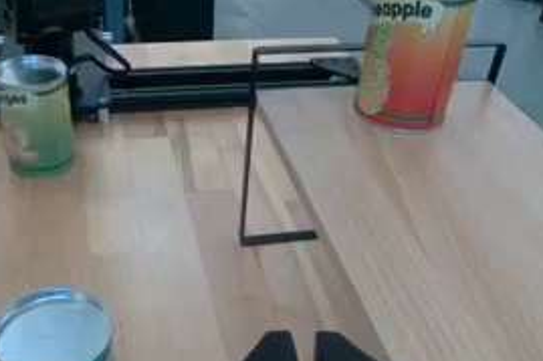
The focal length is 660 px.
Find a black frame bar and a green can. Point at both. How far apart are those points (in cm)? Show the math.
Black frame bar: at (265, 238), depth ≈ 59.5 cm
Green can: at (33, 95), depth ≈ 59.5 cm
Difference across the image ≈ 24.9 cm
Depth difference = 59.5 - 59.5 = 0.0 cm
Distance = sqrt(difference across the image^2 + depth difference^2) = sqrt(24.9^2 + 0.0^2) = 24.9 cm
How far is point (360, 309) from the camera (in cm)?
32.7
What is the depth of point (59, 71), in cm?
61.2
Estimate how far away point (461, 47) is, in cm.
44.2
